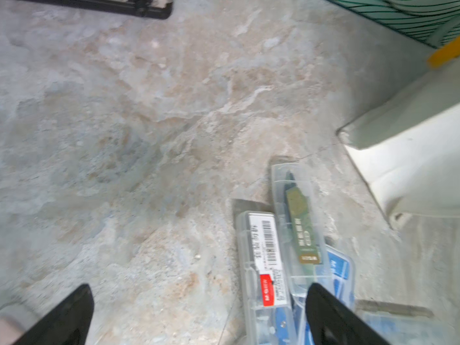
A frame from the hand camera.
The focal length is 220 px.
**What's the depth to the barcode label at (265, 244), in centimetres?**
Around 21.5 cm

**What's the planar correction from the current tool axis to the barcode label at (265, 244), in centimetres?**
Right: 6.5 cm and down: 7.3 cm

